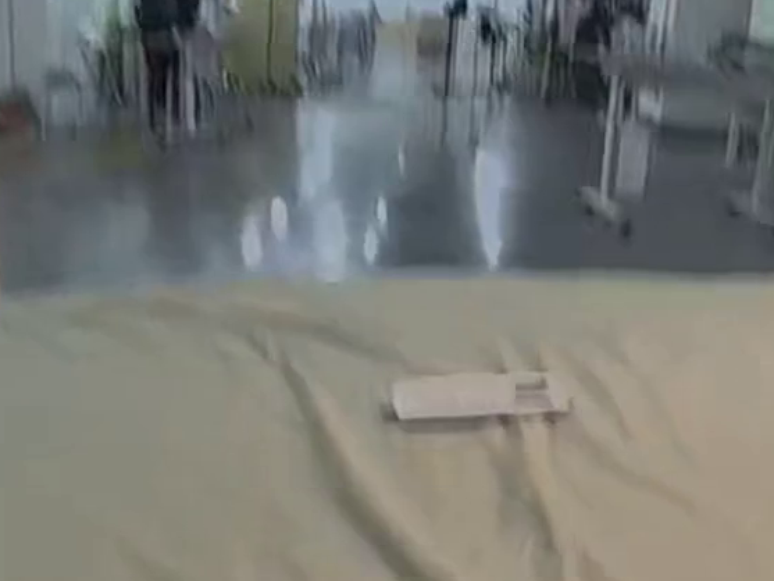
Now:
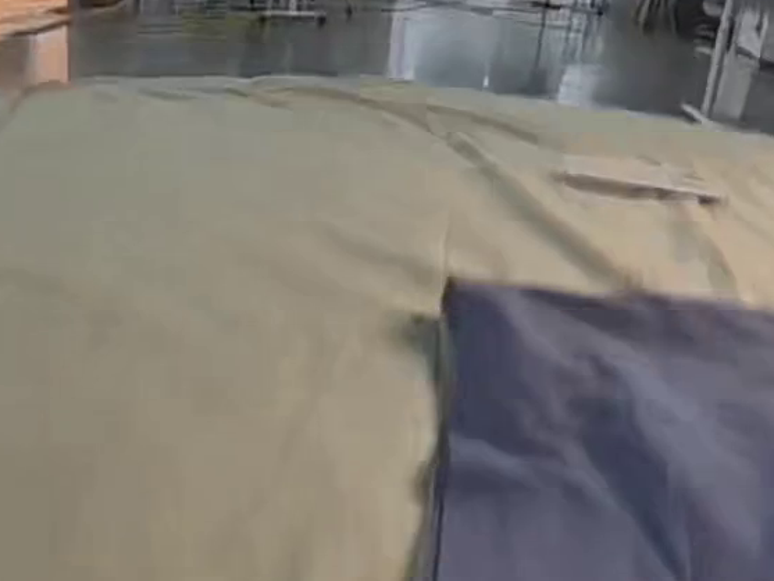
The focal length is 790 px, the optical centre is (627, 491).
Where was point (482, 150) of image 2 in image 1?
[313, 386]
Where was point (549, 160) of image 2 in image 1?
[384, 389]
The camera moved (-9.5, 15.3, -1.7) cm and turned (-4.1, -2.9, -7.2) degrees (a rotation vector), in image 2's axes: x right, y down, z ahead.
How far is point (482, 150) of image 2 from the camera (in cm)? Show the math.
Match in image 1: (313, 386)
Lens distortion: too large to triangulate
Depth ≈ 71.6 cm
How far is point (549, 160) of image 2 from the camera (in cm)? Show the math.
Match in image 1: (384, 389)
Lens distortion: too large to triangulate
Depth ≈ 71.8 cm
